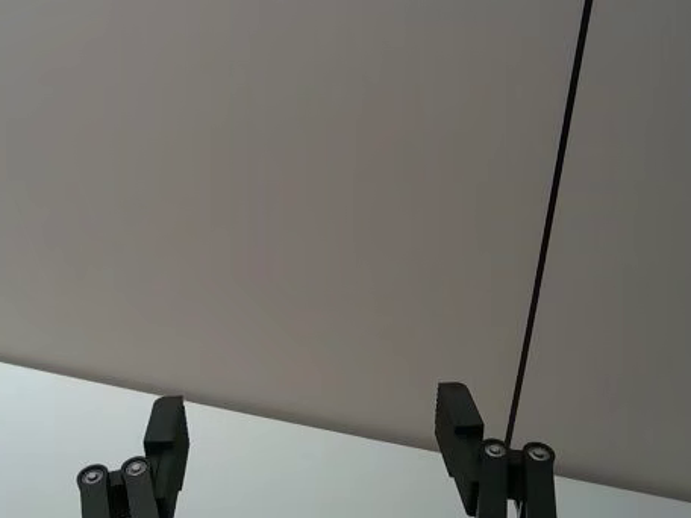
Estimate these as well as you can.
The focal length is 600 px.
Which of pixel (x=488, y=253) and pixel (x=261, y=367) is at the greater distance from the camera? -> pixel (x=261, y=367)
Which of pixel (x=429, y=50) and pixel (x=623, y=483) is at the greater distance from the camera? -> pixel (x=623, y=483)
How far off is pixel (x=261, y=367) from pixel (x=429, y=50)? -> 27.0 centimeters
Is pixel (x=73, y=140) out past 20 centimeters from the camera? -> yes
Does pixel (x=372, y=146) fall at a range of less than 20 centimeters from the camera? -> no
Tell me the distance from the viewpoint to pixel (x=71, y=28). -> 39.4 centimeters
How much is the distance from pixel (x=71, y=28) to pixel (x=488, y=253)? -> 32.2 centimeters
